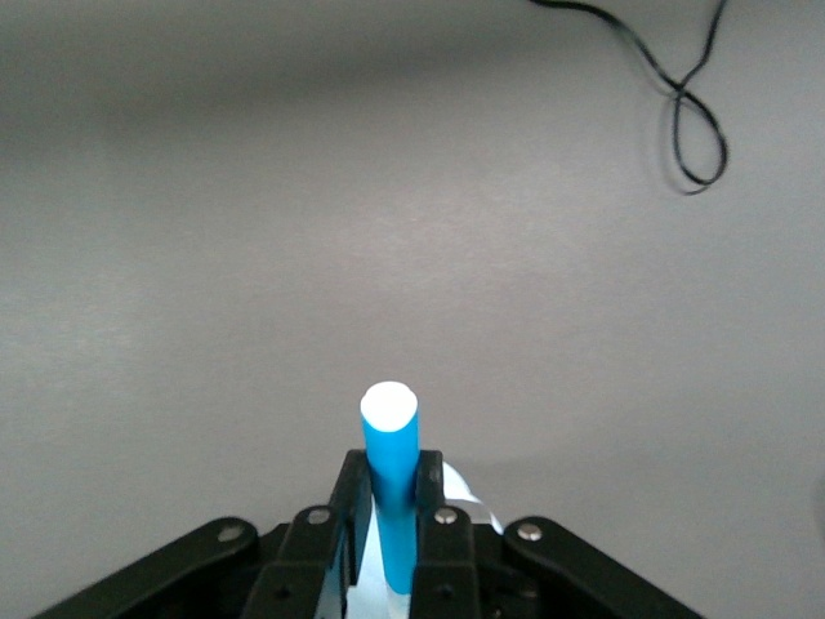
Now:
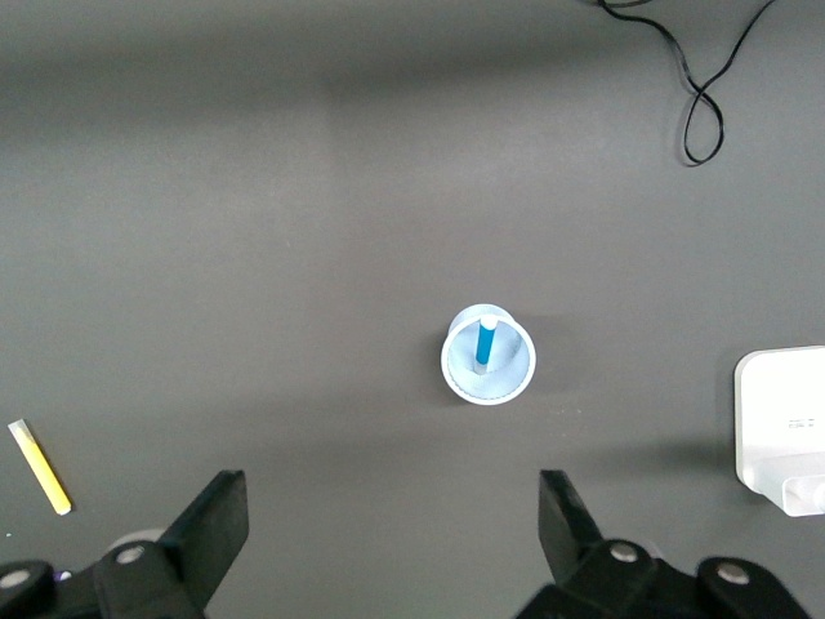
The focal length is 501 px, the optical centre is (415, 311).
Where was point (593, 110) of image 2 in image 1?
[532, 124]
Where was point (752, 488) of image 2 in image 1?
out of view
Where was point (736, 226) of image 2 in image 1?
[783, 274]
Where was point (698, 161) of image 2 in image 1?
[700, 183]
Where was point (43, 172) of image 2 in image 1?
out of view
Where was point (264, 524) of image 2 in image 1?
out of view
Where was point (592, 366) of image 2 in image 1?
[612, 544]
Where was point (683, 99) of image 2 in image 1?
[658, 103]
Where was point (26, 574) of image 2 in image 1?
on the gripper
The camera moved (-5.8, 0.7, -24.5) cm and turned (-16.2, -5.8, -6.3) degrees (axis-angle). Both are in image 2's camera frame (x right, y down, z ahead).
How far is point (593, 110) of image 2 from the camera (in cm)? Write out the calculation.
In image 1: (532, 124)
Lens distortion: small
With the camera's turn undone = (532, 124) rotated by (16.2, 5.8, 6.3) degrees = (645, -51)
Parallax in y = -51 - 110 = -161 px
Pixels from centre = -51 - 311 = -362 px
Depth = (focal length · move down - pixels from centre · move ahead) / parallax = (501 · 0.7 - (-362) · (-24.5)) / (-161) = (350.7 - 8869) / (-161) = -8518.3 / (-161) = 52.9 cm
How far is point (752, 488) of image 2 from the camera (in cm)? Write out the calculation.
In image 1: out of view, so can't triangulate
Estimated depth ≈ 57.1 cm
